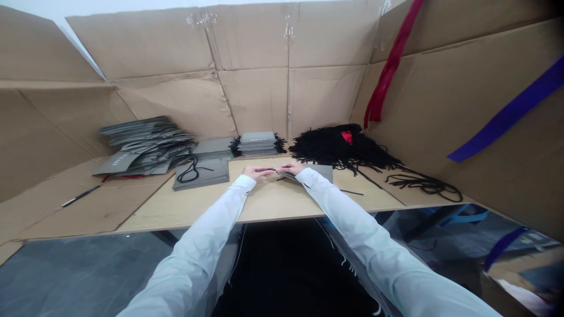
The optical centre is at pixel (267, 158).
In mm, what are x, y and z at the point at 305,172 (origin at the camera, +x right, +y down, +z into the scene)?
(105, 53, 384)

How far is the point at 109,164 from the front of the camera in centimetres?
50.4

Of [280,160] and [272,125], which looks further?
[272,125]

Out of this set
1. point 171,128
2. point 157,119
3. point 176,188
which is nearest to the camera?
point 176,188

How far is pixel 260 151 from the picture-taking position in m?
0.654

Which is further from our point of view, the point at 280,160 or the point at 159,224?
the point at 280,160

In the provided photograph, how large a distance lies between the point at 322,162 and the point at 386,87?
405 mm

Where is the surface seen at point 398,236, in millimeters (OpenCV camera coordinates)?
(824, 654, 872)

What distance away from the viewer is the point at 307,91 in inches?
25.78

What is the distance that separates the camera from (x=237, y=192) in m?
0.356

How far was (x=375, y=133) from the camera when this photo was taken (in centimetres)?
61.1

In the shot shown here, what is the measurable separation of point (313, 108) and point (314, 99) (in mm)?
53

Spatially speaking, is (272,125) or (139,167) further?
(272,125)

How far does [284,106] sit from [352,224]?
664mm

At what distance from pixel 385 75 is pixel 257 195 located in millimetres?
677

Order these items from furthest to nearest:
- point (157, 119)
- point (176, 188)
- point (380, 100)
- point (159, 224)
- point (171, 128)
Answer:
point (171, 128) → point (157, 119) → point (380, 100) → point (176, 188) → point (159, 224)

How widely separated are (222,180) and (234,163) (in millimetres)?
148

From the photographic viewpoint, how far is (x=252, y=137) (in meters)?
0.752

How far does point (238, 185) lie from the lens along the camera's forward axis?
369 mm

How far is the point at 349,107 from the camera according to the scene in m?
0.698

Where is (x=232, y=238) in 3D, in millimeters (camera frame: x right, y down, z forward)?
(-136, 414, 537)

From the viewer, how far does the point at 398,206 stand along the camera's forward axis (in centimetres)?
34.3

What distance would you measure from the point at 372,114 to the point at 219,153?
2.215ft
